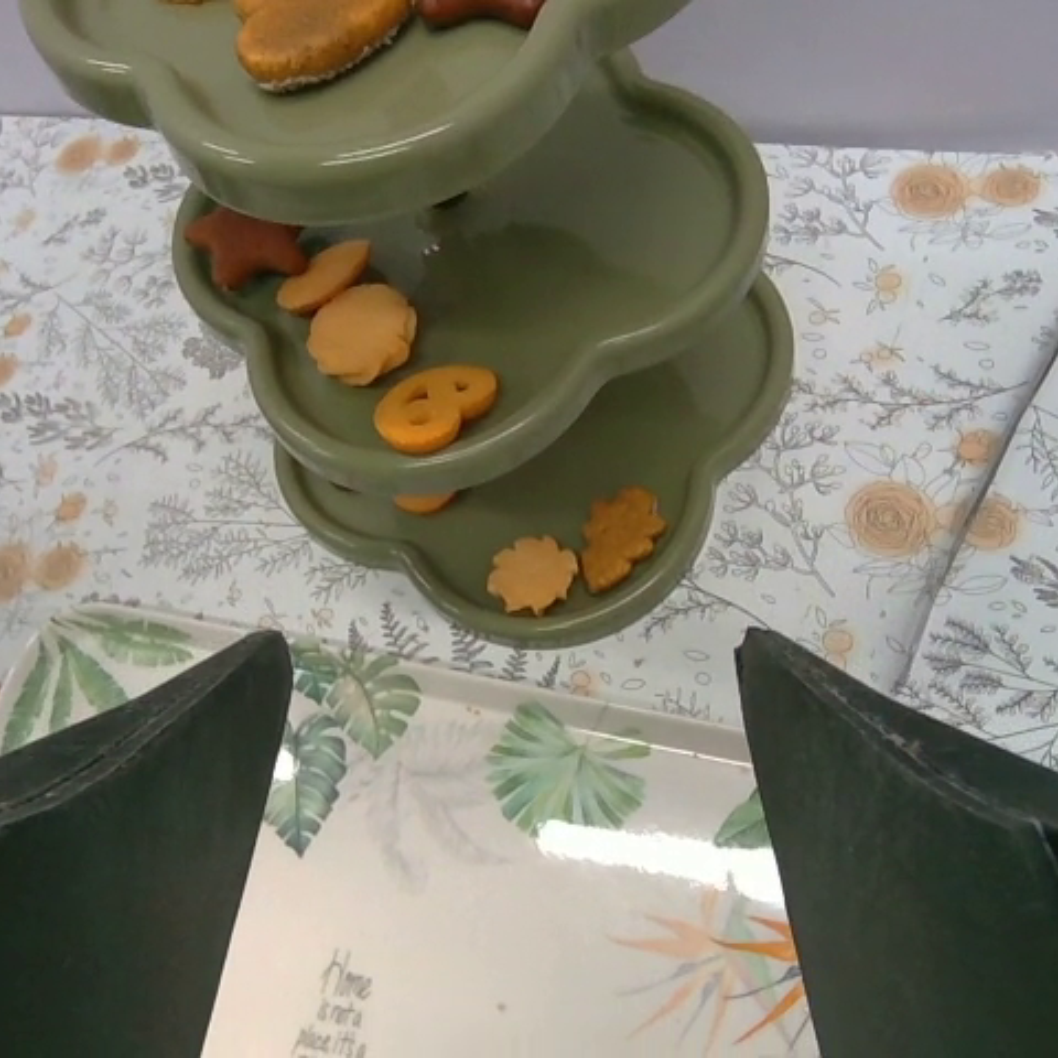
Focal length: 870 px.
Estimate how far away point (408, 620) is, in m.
0.438
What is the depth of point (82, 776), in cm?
8.4
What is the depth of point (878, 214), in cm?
47.4
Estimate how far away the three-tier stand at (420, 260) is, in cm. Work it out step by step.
Actual size ≈ 20.6 cm
Opposite edges: (247, 356), (704, 104)
Size in pixels = √((704 − 247)² + (356 − 104)²) = 522 px
Distance from the camera = focal length × actual size / size in pixels = 870 × 20.6 / 522 = 34.3 cm
